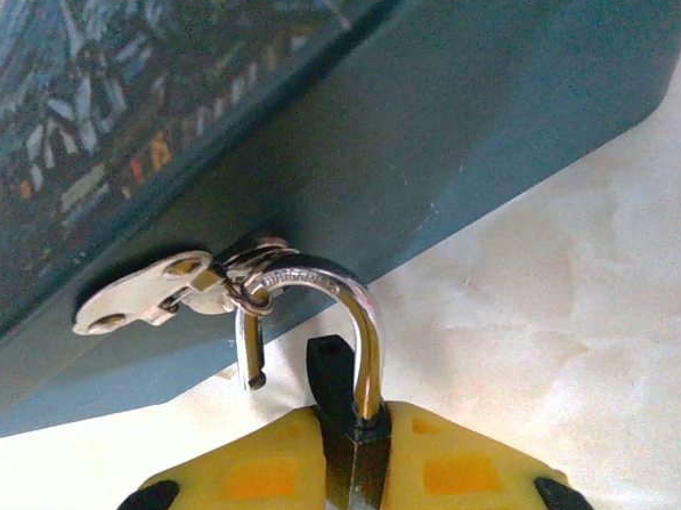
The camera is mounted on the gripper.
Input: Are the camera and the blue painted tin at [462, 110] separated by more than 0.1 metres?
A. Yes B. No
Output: B
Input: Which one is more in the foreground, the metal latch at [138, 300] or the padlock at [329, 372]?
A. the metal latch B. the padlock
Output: A
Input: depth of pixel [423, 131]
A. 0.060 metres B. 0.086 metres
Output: A
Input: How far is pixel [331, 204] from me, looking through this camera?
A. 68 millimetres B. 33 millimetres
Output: A
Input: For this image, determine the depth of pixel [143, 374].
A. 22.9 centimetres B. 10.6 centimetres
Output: B
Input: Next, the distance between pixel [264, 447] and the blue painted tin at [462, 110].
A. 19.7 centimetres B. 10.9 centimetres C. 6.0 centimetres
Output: C
